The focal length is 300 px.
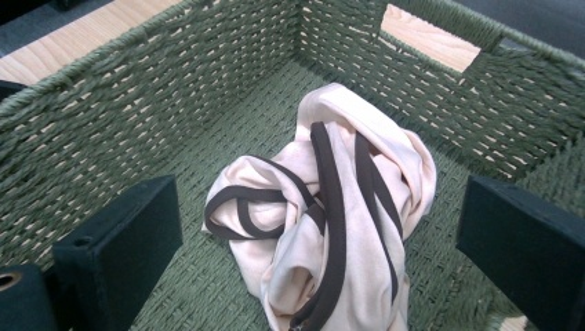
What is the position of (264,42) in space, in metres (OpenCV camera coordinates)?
(-0.026, -0.116, 0.283)

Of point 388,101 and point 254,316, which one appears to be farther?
point 388,101

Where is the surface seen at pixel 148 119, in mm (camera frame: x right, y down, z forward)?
(-108, -34, 224)

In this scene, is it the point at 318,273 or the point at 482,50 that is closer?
the point at 318,273

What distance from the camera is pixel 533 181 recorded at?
0.22 m

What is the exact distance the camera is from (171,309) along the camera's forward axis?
211 mm

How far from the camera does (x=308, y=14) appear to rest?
0.29m

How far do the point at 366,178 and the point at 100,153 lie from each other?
0.18 metres

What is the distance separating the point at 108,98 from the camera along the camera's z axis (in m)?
0.19

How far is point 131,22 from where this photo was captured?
1.195 ft

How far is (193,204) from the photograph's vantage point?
24.8 centimetres

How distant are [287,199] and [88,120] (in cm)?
13.6

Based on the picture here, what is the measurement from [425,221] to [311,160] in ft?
0.36

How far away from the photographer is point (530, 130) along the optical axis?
0.23 meters

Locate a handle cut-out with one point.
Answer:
(429, 33)

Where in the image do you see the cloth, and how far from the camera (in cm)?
[373, 181], 19.3 cm

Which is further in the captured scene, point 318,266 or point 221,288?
point 221,288

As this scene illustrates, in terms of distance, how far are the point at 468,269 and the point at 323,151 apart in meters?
0.14

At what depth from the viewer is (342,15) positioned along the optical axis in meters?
0.27
